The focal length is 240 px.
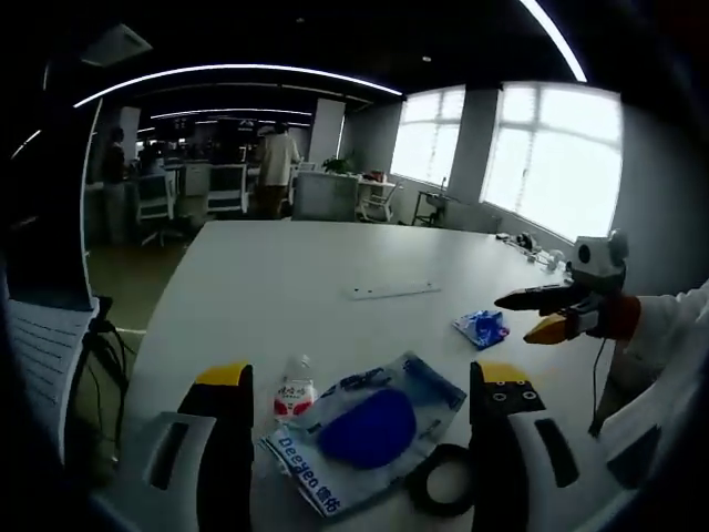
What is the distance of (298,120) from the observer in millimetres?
5315

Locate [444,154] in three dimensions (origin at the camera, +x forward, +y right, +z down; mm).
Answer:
(3257, 1325, -1734)

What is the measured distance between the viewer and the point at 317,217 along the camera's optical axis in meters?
1.639

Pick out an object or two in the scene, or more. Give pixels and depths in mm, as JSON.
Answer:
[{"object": "small blue packet", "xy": [481, 326], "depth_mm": 476}, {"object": "long white power strip", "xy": [393, 290], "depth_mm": 600}, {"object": "table", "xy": [255, 278], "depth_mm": 534}, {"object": "small bottle", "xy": [294, 390], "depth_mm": 237}]

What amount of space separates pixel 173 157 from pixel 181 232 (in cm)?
106.7

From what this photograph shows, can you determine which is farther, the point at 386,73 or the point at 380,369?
the point at 386,73

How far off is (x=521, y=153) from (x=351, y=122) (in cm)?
527.2

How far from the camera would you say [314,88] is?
4.114 meters

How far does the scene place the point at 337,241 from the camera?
867mm

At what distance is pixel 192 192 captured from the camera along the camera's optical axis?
153.11 inches

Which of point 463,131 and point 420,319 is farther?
point 463,131

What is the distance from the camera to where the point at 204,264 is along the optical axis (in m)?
0.543

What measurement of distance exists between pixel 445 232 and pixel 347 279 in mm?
916

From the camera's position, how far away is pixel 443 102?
3.078m

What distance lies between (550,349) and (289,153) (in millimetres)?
2805

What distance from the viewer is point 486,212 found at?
253.4cm

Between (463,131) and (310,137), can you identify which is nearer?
(463,131)

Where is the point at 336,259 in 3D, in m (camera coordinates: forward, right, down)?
(0.710, -0.077, -0.012)
